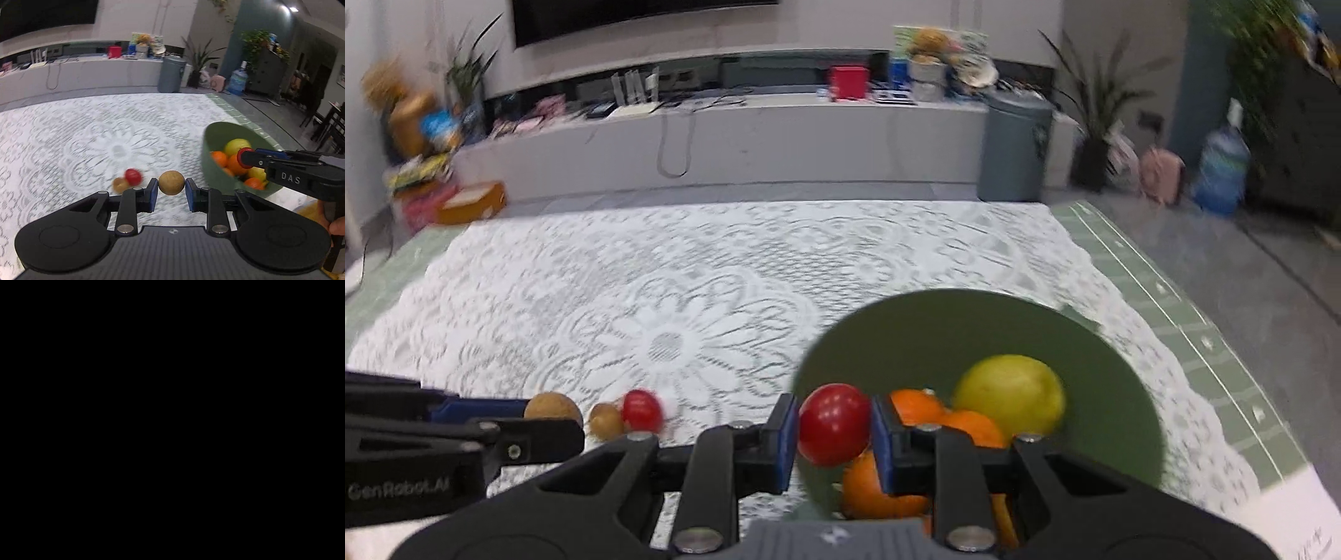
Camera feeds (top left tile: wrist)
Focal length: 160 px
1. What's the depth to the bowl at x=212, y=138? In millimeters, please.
342
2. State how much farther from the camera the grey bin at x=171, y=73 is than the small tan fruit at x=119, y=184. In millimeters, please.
1329
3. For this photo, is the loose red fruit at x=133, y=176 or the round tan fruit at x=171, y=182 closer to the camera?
round tan fruit
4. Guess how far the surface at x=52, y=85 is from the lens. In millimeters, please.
1205
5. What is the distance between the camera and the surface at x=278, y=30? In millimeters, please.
2166
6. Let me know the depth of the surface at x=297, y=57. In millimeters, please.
3002
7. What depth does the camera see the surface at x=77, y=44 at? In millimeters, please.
1291
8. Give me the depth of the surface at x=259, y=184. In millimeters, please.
252
